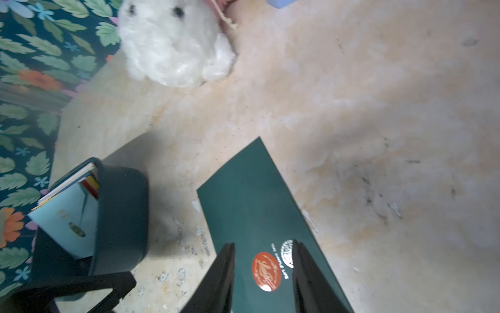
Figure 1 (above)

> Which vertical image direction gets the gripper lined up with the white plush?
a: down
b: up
b
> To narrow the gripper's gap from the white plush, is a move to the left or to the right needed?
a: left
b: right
a
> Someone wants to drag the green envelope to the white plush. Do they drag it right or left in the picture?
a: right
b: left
b
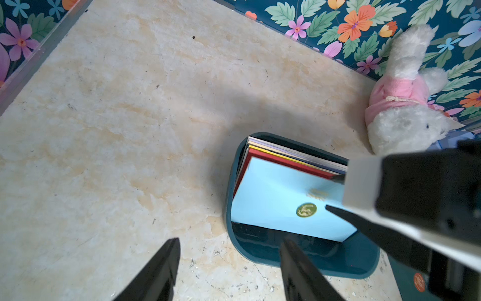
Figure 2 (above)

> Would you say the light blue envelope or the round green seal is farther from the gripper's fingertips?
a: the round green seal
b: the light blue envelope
a
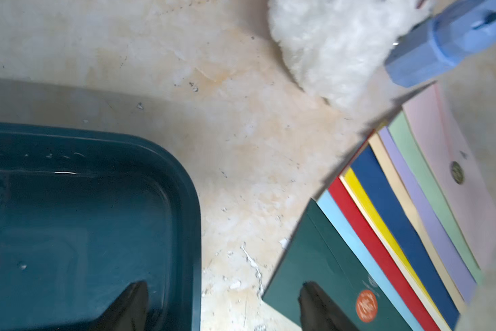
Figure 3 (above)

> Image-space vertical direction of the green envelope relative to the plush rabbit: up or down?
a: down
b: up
a
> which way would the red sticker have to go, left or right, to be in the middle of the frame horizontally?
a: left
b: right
a
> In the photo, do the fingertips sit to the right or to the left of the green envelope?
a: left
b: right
a
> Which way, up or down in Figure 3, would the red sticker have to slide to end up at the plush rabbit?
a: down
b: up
b
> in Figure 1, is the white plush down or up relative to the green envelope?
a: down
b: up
b
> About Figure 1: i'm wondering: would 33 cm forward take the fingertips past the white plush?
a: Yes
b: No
a
